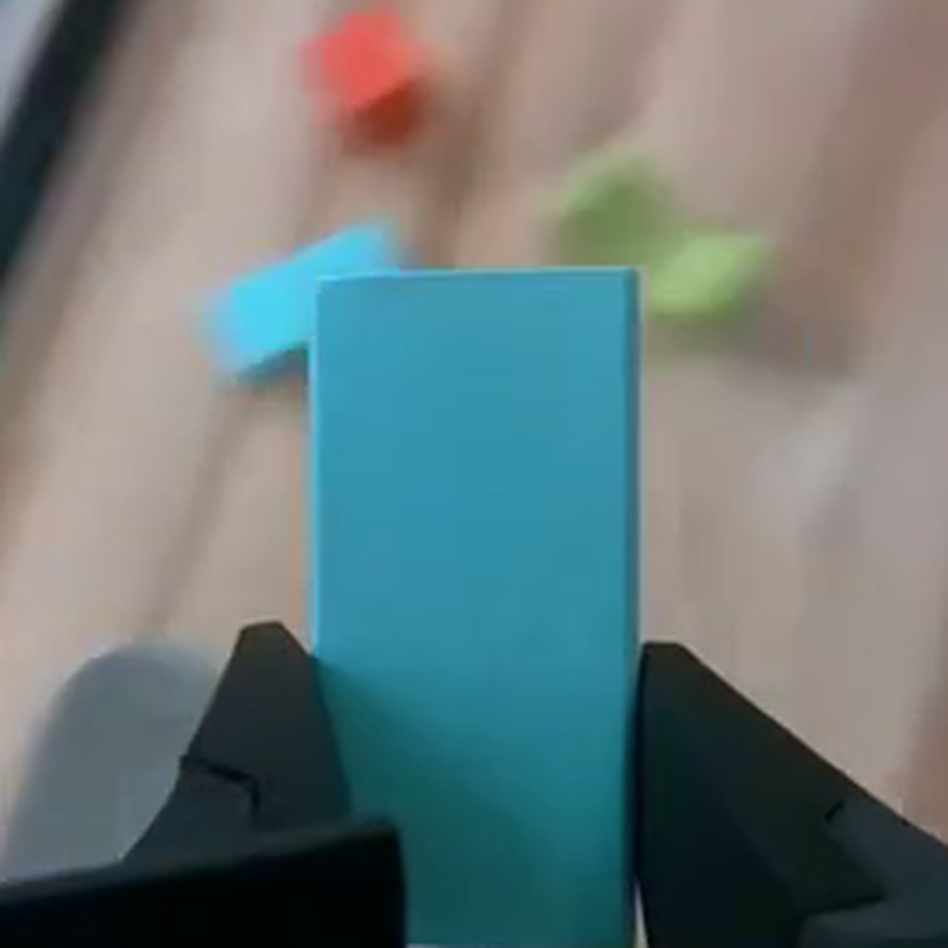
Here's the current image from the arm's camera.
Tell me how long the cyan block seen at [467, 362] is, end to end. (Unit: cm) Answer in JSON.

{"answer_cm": 6}

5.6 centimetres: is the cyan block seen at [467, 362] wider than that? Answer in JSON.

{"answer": false}

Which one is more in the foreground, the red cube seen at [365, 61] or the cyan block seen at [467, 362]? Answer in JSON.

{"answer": "cyan block"}

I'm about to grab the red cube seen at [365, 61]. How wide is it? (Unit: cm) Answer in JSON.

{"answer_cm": 3}

